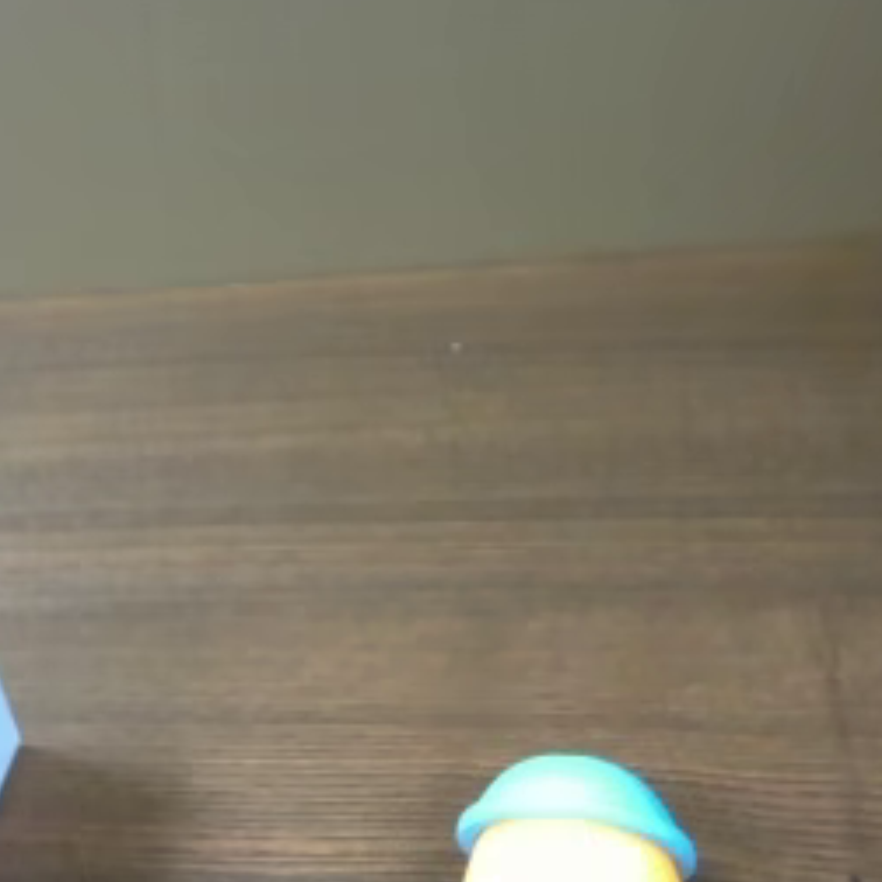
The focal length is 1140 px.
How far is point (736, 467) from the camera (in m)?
0.44
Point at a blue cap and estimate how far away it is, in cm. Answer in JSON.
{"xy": [551, 789], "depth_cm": 25.8}
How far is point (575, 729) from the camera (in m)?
0.33
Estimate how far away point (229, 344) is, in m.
0.59
